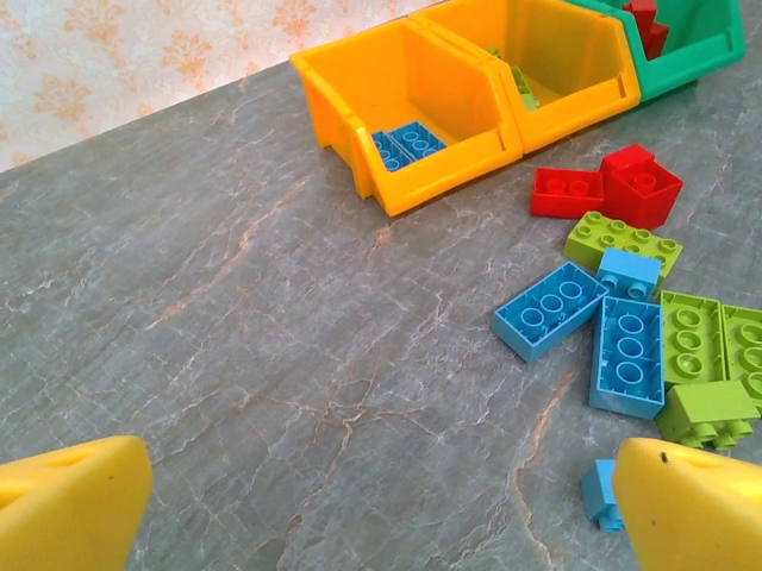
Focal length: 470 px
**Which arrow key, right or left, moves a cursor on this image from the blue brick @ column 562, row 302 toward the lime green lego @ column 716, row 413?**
right

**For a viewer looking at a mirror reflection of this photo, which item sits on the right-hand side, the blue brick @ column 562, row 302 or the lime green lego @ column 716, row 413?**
the blue brick

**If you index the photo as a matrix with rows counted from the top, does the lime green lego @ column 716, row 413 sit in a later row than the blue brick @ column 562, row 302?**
yes

